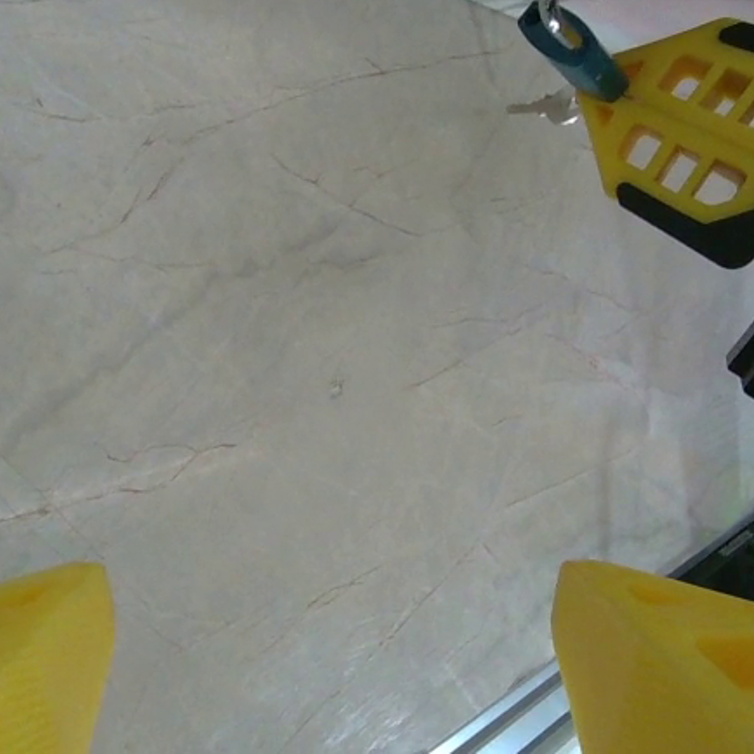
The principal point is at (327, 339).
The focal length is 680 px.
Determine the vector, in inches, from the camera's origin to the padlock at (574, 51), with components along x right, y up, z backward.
(2.4, 2.8, -6.5)

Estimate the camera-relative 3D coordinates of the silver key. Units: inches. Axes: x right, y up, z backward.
(3.4, 3.4, -9.9)

